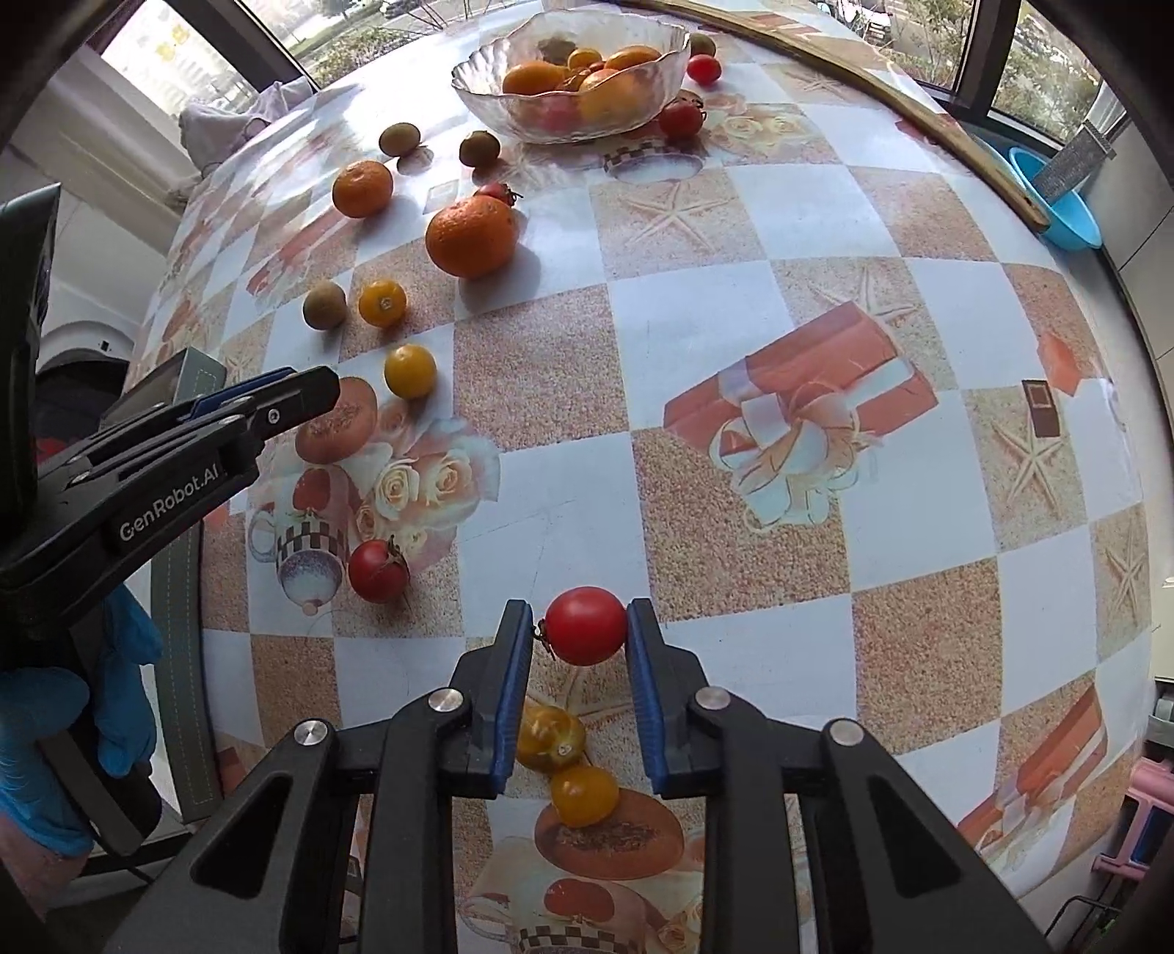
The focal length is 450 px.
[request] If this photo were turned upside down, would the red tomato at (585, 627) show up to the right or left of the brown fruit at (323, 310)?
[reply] left
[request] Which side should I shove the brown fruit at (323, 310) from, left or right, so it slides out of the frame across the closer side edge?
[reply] right
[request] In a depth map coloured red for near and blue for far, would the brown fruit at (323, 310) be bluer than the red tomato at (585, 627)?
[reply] yes
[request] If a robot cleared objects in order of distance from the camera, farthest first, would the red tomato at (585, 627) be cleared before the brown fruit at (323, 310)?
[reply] no
